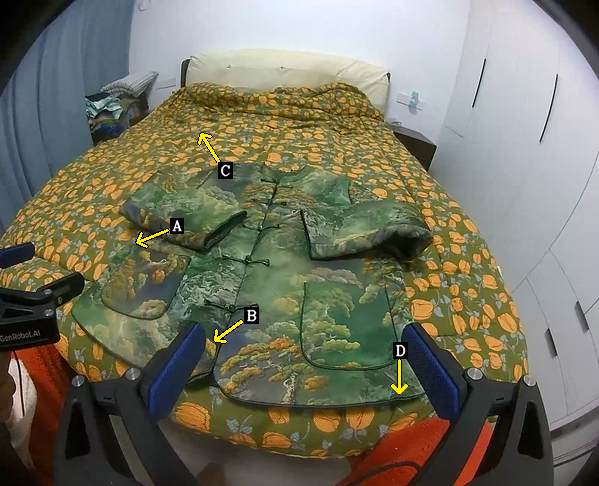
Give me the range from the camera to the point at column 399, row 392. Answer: 24.2 cm
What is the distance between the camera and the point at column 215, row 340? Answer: 27.5 cm
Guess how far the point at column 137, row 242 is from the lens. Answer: 37.1 cm
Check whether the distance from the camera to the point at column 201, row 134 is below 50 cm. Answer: nope
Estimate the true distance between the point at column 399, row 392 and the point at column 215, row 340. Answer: 24.5 cm
